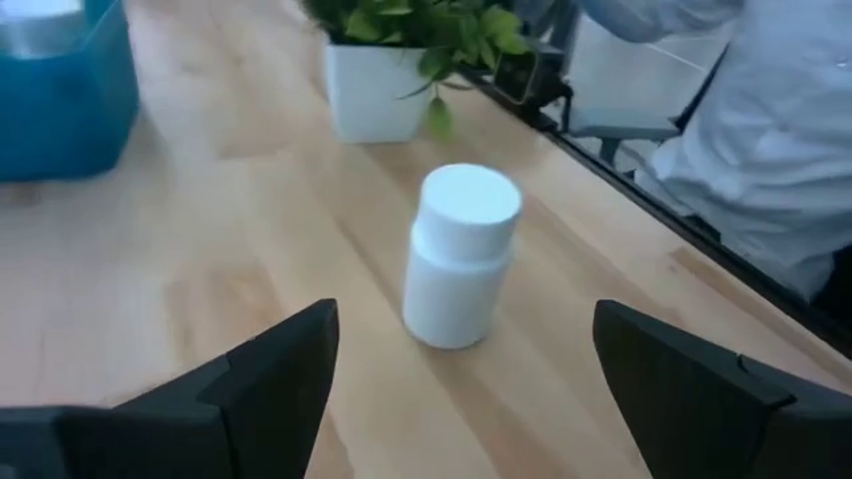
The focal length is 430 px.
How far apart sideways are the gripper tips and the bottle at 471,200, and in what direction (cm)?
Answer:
right: 0.4 cm
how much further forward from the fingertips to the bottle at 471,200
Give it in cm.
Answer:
5.0 cm
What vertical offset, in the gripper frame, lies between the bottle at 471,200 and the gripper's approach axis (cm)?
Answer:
up: 1.8 cm
